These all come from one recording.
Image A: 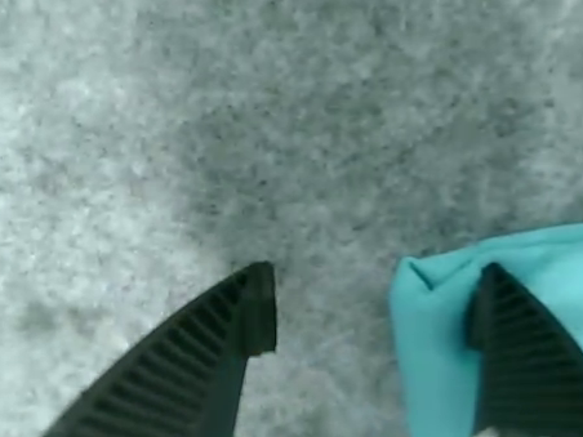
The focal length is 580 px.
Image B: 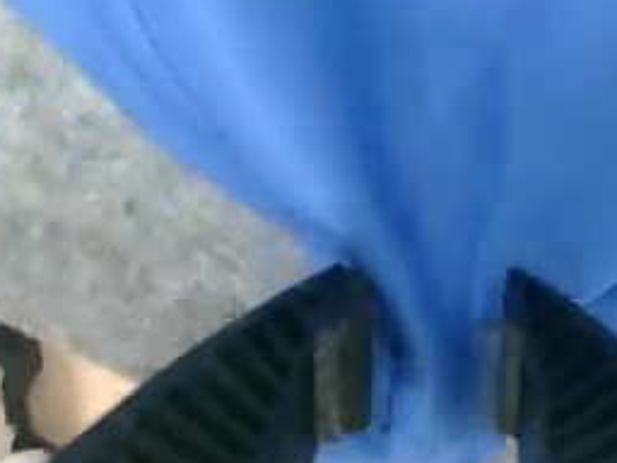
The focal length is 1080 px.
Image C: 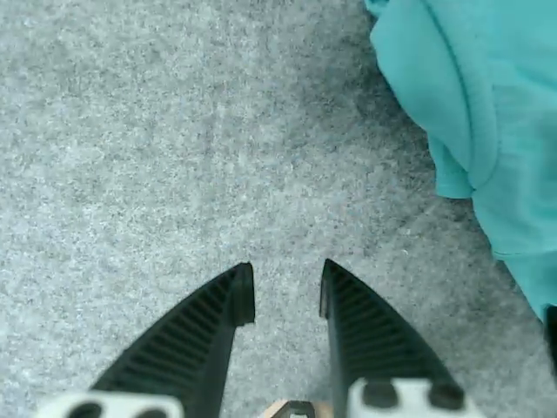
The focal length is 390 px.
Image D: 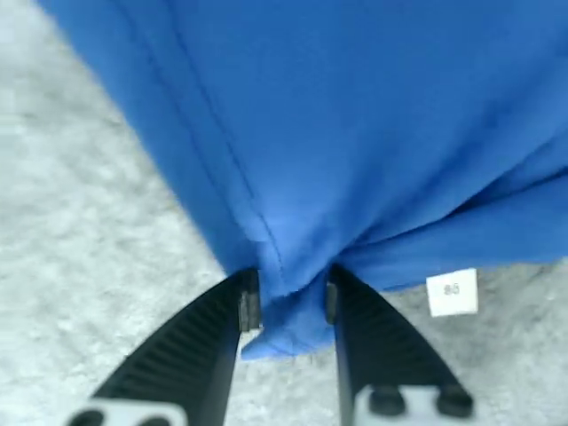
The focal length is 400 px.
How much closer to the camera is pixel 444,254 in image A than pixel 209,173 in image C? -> 7.0 cm
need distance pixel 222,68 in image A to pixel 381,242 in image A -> Approximately 4.8 cm
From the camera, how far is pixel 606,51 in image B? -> Approximately 12.6 cm
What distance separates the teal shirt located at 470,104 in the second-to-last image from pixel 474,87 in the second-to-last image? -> Approximately 0.6 cm
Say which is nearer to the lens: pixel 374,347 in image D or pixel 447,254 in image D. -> Pixel 374,347 in image D
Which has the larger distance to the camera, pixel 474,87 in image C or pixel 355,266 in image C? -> Pixel 355,266 in image C
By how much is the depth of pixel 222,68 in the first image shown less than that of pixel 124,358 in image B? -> 8.7 cm
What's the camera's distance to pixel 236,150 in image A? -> Approximately 11.4 cm
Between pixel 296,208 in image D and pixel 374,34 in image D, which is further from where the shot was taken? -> Pixel 296,208 in image D
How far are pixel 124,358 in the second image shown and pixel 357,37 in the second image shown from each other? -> Approximately 8.8 cm
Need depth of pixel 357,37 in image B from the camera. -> Approximately 12.9 cm
